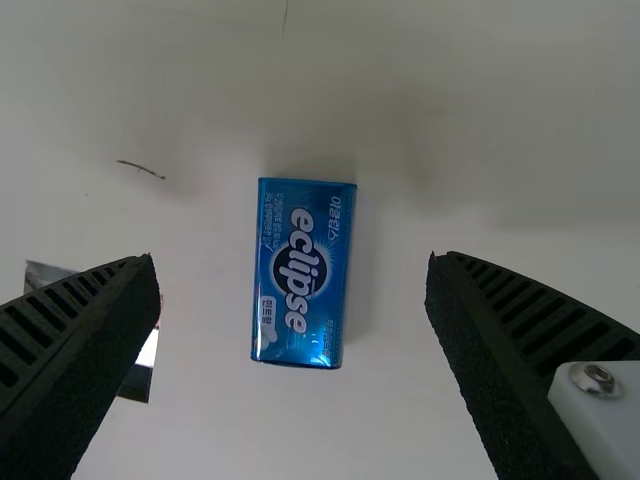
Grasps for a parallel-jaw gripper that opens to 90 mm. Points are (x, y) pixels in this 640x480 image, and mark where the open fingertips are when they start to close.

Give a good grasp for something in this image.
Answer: [[237, 262], [373, 275]]

